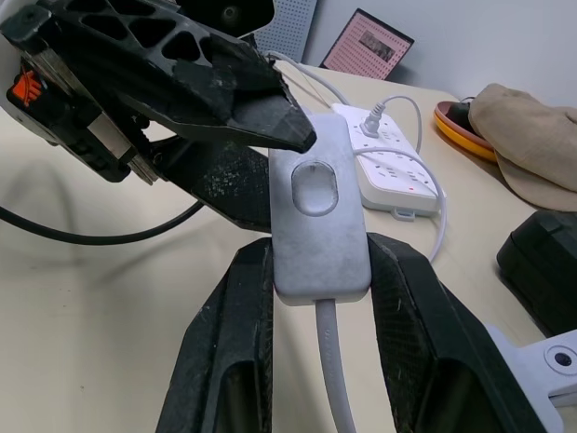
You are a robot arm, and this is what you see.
Relative to the camera, pixel (248, 254) sits at a depth of 86 mm.
The picture puts the switch located at (316, 224) at a depth of 94 mm.
Measured in 3D, the distance from pixel (61, 164) to the switch located at (316, 224) is 269 mm.
